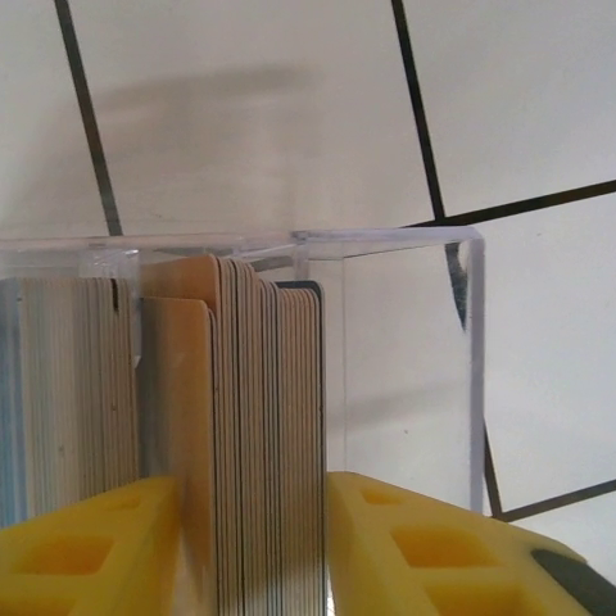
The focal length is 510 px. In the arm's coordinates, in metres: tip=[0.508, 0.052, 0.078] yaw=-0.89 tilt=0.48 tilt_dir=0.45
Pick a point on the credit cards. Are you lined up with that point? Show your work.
Credit cards: at (254, 372)
Going straight down, the gripper lands at: (252, 500)
Offset right in the picture ≈ 0.000 m
Offset up in the picture ≈ 0.025 m
Picture right, in the arm's axes = (cos(yaw), sin(yaw)) = (cos(-0.89), sin(-0.89)) = (0.629, -0.777)
Picture up, in the arm's axes = (-sin(yaw), cos(yaw)) = (0.777, 0.629)
Move = offset right * picture right + offset up * picture up = 0.000 * (0.629, -0.777) + 0.025 * (0.777, 0.629) = (0.019, 0.016) m
Target = tip + move = (0.508, 0.052) + (0.019, 0.016) = (0.527, 0.068) m
Length of the move = sqrt(0.019^2 + 0.016^2) = 0.025 m
Lined up (within 0.02 m)? 0.025 >= 0.02, so no
